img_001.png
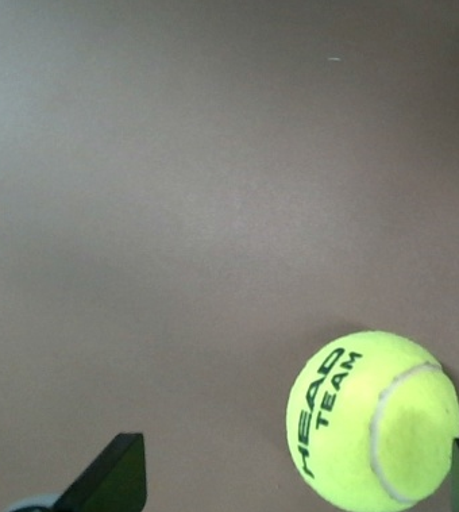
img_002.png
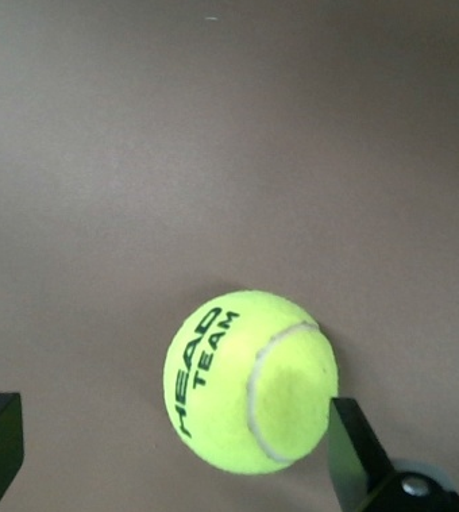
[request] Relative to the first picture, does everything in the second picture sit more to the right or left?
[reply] left
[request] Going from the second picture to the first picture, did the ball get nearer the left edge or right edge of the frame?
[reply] right edge
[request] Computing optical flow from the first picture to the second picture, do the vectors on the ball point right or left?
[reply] left
